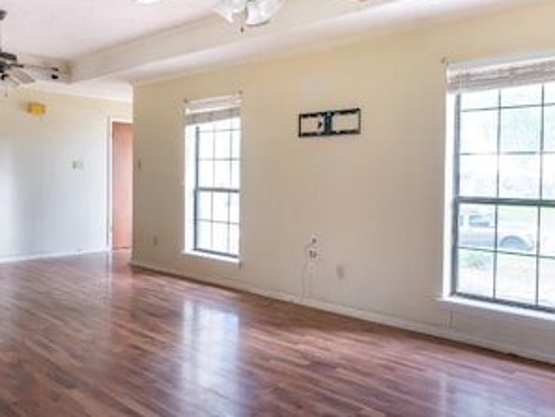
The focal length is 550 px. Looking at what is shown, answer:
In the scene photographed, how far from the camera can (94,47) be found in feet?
19.5

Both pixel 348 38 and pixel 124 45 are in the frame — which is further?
pixel 124 45

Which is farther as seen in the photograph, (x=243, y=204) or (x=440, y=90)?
(x=243, y=204)

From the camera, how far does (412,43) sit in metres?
4.32

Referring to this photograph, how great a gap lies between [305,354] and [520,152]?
2.01m

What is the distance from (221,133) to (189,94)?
1.95 ft

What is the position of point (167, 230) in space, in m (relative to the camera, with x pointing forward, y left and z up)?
(6.57, 1.34, -0.27)

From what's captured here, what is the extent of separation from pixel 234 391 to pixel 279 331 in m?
1.21

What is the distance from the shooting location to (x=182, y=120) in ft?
20.6

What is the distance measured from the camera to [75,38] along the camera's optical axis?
549 cm

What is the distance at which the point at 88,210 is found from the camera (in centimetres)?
801

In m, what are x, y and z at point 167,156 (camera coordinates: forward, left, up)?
(6.46, 1.33, 0.63)

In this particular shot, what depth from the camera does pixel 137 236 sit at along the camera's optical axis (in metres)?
6.98

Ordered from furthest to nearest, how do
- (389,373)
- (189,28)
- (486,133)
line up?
(189,28)
(486,133)
(389,373)

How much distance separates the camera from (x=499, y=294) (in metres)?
4.10

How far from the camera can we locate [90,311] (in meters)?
4.68

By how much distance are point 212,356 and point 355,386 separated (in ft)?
3.22

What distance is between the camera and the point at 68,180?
25.3 feet

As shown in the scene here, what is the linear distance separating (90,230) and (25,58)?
2716mm

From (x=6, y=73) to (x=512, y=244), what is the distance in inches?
178

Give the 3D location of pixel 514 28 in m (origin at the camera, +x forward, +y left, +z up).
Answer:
(3.82, -1.57, 1.21)

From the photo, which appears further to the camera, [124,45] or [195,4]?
[124,45]

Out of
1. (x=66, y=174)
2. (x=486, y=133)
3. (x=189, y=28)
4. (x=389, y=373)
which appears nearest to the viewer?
(x=389, y=373)
